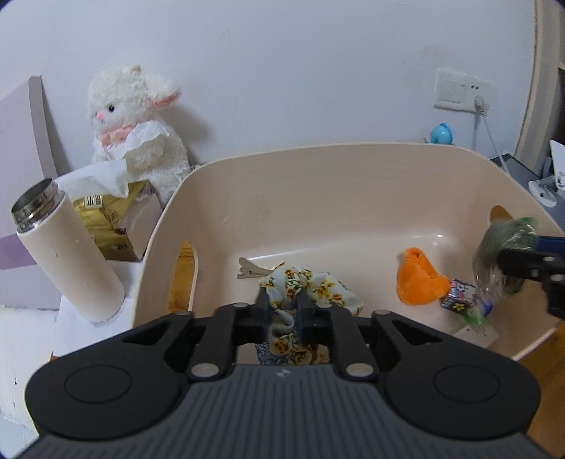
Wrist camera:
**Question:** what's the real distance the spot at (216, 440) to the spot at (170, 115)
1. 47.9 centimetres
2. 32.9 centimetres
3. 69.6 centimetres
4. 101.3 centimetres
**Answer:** 1

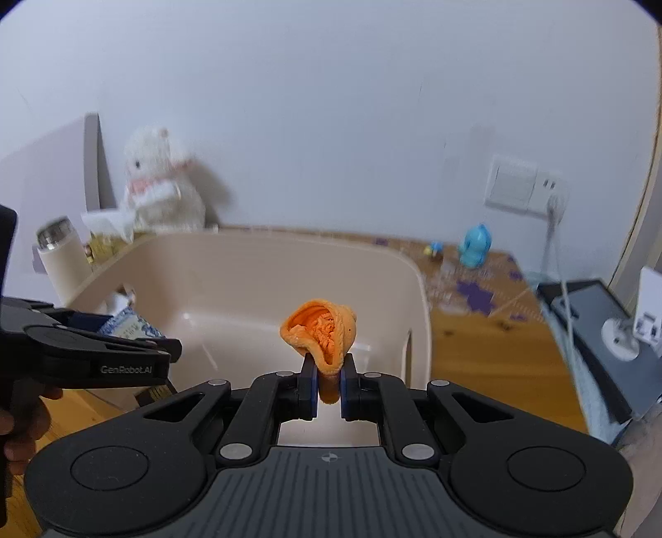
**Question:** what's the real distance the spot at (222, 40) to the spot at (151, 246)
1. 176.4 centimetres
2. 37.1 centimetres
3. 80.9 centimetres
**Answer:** 2

